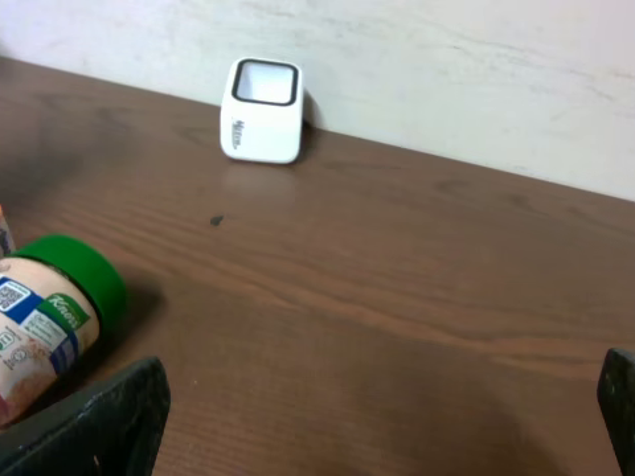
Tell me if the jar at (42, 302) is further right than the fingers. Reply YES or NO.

NO

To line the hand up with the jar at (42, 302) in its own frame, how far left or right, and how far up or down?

It's 16.6 cm left and 4.7 cm down.

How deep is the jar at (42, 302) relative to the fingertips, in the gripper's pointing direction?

10.6 cm in the pointing direction.

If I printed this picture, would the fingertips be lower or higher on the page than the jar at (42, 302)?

In the picture, the fingertips appear lower than the jar at (42, 302).

